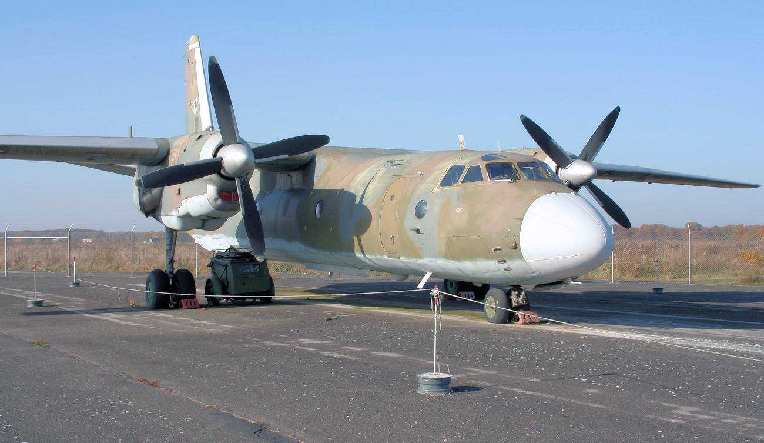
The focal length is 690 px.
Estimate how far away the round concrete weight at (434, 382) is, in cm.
661.3
